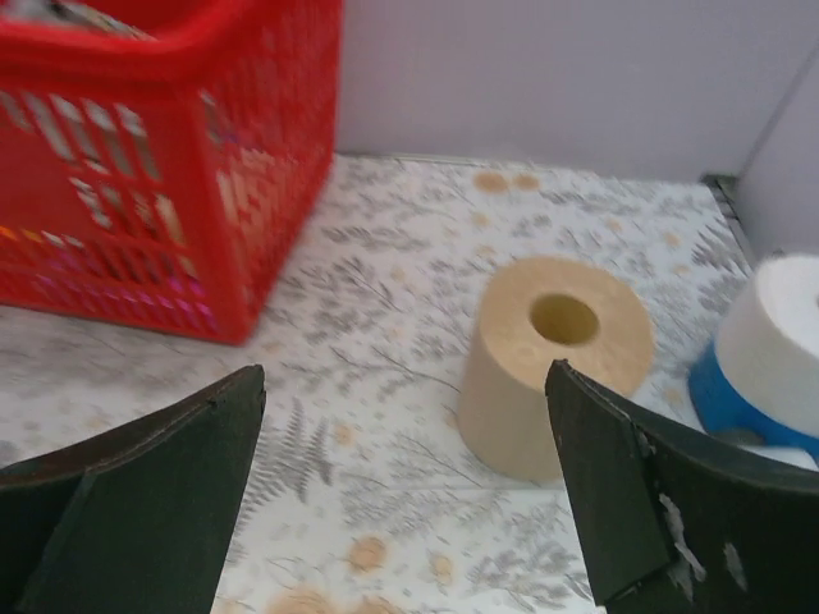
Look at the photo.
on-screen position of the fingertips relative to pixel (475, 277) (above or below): below
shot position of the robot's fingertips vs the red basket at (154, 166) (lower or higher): lower
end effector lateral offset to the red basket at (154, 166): left 12.8 centimeters
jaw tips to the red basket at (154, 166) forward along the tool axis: 13.5 centimeters
